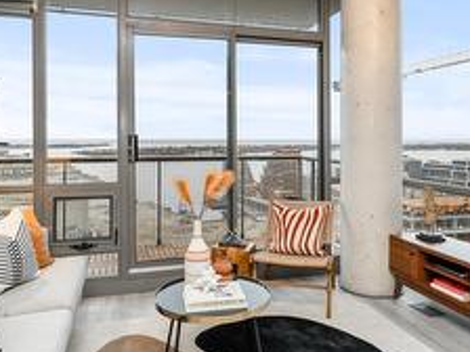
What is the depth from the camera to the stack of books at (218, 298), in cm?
231.2
